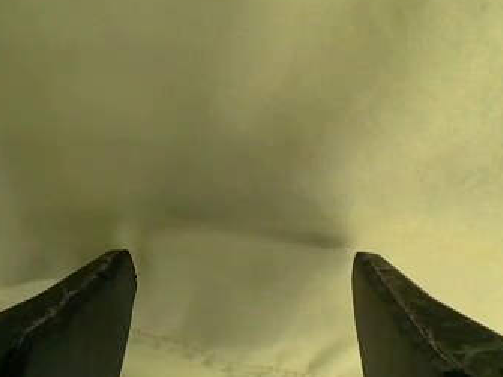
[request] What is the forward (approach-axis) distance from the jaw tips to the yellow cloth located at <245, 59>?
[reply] 0.024 m
